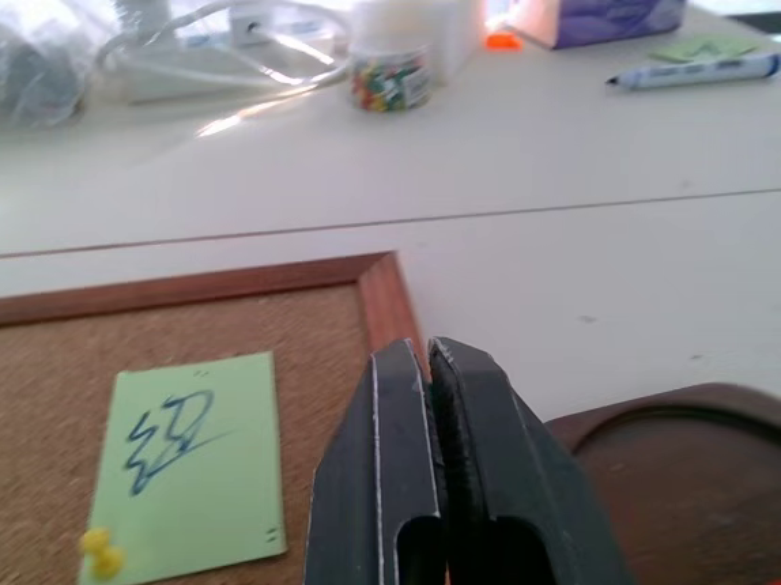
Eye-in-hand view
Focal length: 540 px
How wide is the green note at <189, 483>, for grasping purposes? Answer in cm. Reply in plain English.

5.4 cm or so.

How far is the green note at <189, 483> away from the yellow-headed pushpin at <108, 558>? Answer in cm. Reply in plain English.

Best guess: 2.9 cm.

